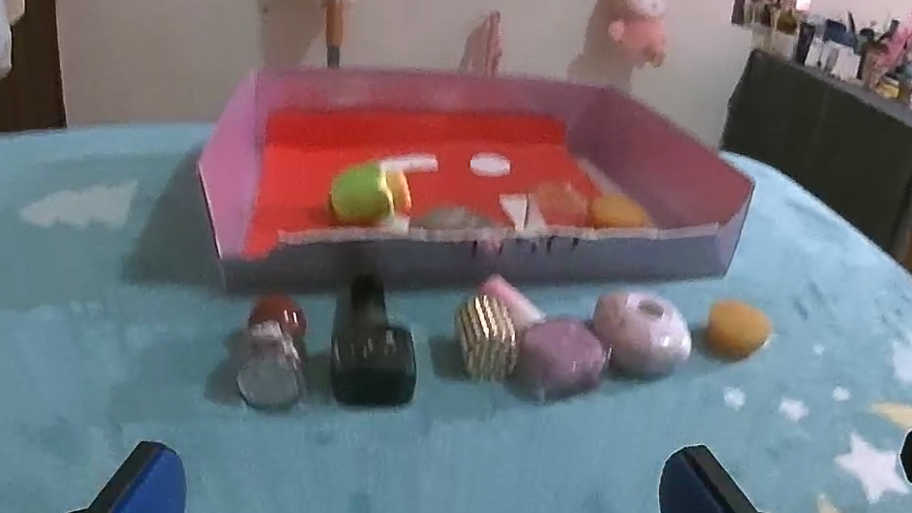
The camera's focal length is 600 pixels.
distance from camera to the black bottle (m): 0.24
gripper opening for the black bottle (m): 0.03
